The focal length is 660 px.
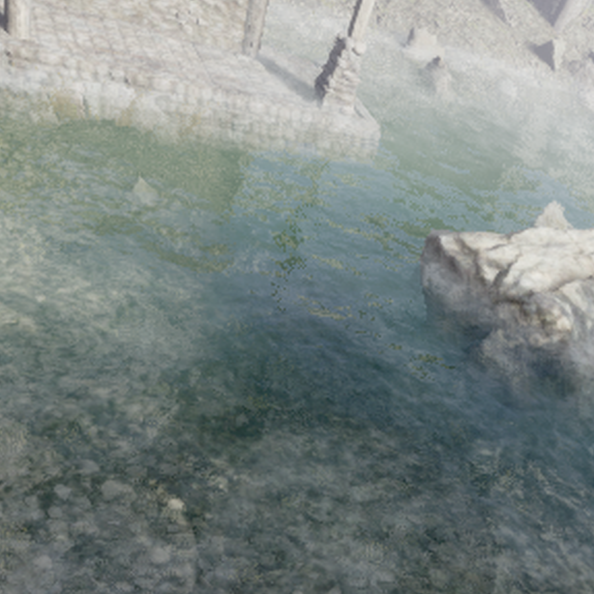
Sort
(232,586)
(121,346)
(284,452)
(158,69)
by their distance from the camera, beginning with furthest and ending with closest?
(158,69), (121,346), (284,452), (232,586)

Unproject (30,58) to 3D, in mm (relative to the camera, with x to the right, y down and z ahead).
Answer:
(-4651, -4102, 13682)

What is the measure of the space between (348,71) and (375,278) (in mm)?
5694

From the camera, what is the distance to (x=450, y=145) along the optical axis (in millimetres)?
18976

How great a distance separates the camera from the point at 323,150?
54.4 feet

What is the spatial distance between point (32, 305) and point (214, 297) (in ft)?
8.80

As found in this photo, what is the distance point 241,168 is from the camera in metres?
15.0

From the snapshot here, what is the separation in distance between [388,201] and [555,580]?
9.84m

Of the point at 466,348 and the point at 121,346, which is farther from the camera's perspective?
the point at 466,348

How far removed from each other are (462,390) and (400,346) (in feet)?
4.41

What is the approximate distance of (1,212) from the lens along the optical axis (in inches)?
455

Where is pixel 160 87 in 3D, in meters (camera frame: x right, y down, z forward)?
(-2.56, -3.99, 14.63)

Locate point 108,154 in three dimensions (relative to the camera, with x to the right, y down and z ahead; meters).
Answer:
(-3.46, -2.57, 13.97)

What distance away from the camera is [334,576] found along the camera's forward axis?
7.27 m

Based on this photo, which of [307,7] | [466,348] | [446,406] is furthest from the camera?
[307,7]

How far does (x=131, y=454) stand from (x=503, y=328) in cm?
655

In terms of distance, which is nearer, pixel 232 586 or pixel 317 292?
pixel 232 586

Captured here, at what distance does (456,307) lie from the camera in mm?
11815

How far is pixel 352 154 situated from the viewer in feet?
55.3

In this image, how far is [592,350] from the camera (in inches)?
440

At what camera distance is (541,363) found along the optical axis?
1116 cm

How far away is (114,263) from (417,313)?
5.34 m
